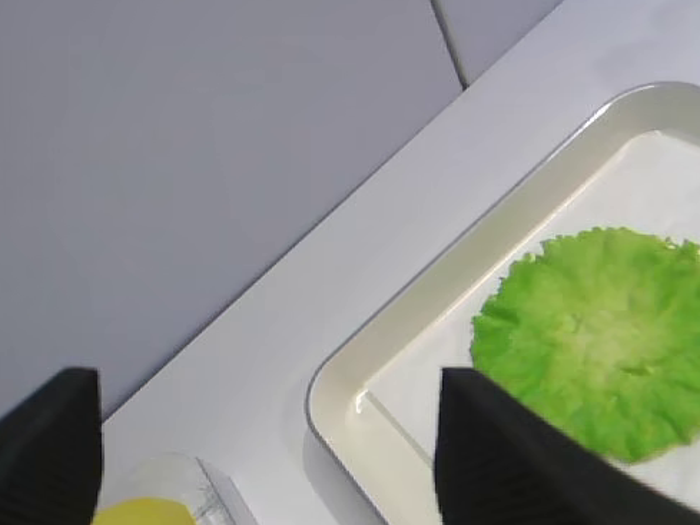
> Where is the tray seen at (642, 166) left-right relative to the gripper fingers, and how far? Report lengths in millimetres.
Should be 191 mm to the right.
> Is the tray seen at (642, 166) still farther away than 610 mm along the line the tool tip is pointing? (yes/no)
No
